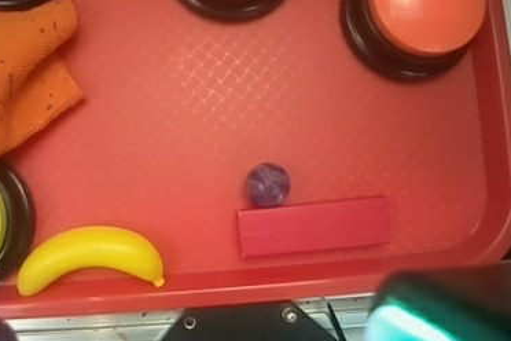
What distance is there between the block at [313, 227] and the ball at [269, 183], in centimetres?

4 centimetres

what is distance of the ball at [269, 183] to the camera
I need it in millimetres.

Its depth is about 268 millimetres.

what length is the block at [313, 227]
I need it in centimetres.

Probably 9 centimetres.

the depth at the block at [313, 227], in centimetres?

Roughly 28 centimetres from the viewpoint.

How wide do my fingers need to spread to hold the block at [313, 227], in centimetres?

3 centimetres

